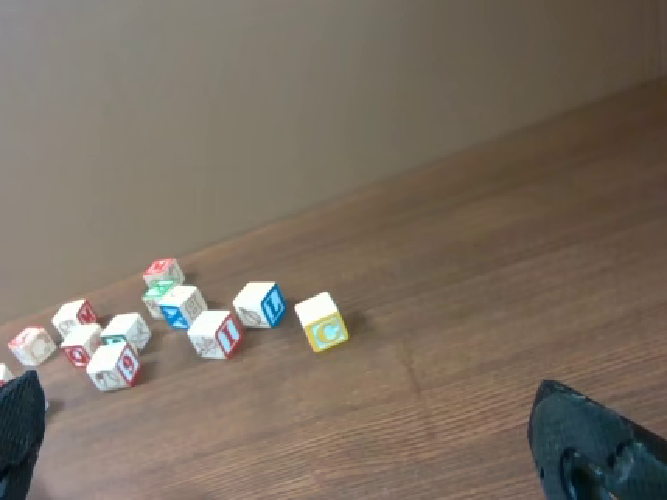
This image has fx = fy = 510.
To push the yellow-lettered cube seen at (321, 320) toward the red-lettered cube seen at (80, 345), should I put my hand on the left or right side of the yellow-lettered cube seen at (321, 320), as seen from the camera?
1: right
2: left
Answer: 1
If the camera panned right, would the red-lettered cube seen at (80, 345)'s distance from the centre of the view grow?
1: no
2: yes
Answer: 2
